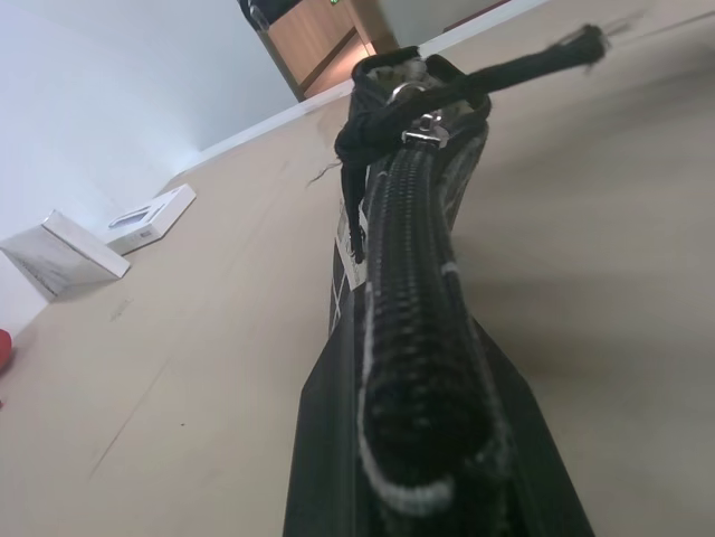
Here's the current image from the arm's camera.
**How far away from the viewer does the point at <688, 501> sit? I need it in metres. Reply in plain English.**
The point at <688, 501> sits 0.110m from the camera.

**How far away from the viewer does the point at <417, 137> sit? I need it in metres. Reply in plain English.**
The point at <417, 137> sits 0.090m from the camera.

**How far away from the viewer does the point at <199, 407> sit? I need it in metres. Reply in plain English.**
The point at <199, 407> sits 0.244m from the camera.

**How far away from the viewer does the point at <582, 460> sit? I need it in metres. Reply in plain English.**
The point at <582, 460> sits 0.129m from the camera.

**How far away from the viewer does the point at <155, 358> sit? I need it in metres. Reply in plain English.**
The point at <155, 358> sits 0.314m from the camera.

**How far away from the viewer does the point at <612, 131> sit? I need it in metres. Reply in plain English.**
The point at <612, 131> sits 0.242m from the camera.

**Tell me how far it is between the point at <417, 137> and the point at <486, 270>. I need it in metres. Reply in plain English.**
As the crow flies, the point at <417, 137> to the point at <486, 270> is 0.133m.

